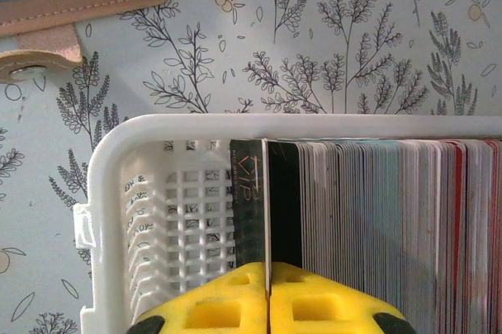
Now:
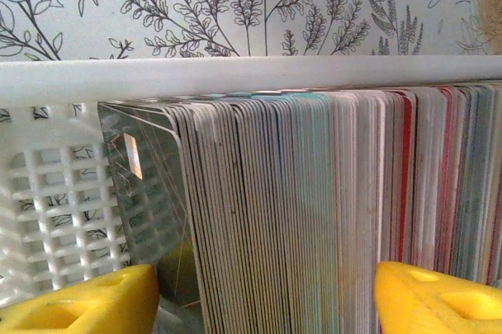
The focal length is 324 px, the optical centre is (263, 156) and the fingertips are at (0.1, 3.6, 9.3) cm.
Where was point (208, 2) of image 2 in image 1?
[306, 74]
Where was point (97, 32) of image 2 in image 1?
[232, 93]
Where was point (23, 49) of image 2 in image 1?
[187, 104]
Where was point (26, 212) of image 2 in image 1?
[171, 214]
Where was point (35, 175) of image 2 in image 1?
[181, 188]
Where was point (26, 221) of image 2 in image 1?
[171, 221]
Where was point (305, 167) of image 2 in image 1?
[380, 192]
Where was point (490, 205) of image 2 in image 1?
out of view
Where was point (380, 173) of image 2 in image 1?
[437, 202]
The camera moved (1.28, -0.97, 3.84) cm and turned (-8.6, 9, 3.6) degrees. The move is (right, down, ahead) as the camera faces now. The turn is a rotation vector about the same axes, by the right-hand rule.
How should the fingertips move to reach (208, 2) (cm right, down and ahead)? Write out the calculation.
Match in image 1: (306, 74)
Lens distortion: small
Without the rotation = (306, 74) rotated by (8.6, -9, -3.6) degrees = (249, 19)
Shift in x = 249 − 208 = 41 px
Pixels from centre = 249 − 263 = -14 px
Depth = (focal length × move right − pixels from centre × move ahead) ÷ shift = (324 × 1.28 − (-14) × 3.84) ÷ 41 = (414.72 − (-53.76)) ÷ 41 = 468.48 ÷ 41 = 11.4 cm
Right of the camera = (x − centre x) × depth ÷ focal length = (208 − 263) × 11.4 ÷ 324 = -1.9 cm
Down from the camera = (y − centre y) × depth ÷ focal length = (2 − 156) × 11.4 ÷ 324 = -5.4 cm
Offset = (right, down, depth) − fingertips = (-1.9, -5.4, 11.4) − (0.1, 3.6, 9.3) = (-2.0, -9.0, 2.1) cm
Between the fingers? no
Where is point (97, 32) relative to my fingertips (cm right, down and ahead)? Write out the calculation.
Match in image 1: (232, 93)
Lens distortion: small
Without the rotation = (232, 93) rotated by (8.6, -9, -3.6) degrees = (171, 42)
Shift in x = 171 − 97 = 74 px
Pixels from centre = 171 − 263 = -92 px
Depth = (focal length × move right − pixels from centre × move ahead) ÷ shift = (324 × 1.28 − (-92) × 3.84) ÷ 74 = (414.72 − (-353.28)) ÷ 74 = 768 ÷ 74 = 10.4 cm
Right of the camera = (x − centre x) × depth ÷ focal length = (97 − 263) × 10.4 ÷ 324 = -5.3 cm
Down from the camera = (y − centre y) × depth ÷ focal length = (32 − 156) × 10.4 ÷ 324 = -4.0 cm
Offset = (right, down, depth) − fingertips = (-5.3, -4.0, 10.4) − (0.1, 3.6, 9.3) = (-5.4, -7.6, 1.1) cm
Between the fingers? no
